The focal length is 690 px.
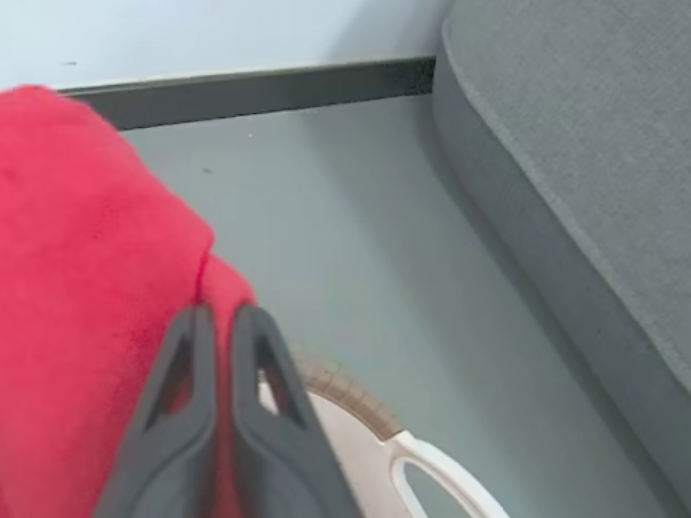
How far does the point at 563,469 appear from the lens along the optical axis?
1.620 feet

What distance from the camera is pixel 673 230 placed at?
40.6 centimetres

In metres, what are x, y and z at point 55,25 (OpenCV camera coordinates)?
(-0.178, -0.144, 0.391)

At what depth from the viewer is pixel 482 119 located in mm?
496

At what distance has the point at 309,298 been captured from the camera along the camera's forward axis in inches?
18.57

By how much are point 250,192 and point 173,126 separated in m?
0.079

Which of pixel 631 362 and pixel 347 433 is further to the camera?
pixel 631 362

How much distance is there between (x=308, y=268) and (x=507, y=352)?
16.1cm

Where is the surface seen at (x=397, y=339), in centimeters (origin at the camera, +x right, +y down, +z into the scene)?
(3.4, 5.5, 48.8)

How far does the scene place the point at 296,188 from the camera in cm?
51.9

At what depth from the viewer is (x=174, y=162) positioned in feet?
1.571

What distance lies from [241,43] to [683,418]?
377mm

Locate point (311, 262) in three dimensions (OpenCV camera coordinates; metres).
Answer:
(-0.025, 0.002, 0.488)

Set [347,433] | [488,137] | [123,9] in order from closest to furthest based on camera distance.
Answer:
[347,433] → [123,9] → [488,137]

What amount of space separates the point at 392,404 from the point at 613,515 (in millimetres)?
170

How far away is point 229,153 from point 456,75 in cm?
17.6

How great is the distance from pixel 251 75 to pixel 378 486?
354 millimetres

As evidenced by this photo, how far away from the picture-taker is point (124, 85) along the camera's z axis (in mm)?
467

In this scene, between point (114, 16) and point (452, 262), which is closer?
point (114, 16)

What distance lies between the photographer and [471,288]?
54.4 centimetres

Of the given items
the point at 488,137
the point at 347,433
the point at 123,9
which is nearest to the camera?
the point at 347,433

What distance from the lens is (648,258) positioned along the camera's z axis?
0.421 m

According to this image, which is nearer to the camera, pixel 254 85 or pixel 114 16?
pixel 114 16
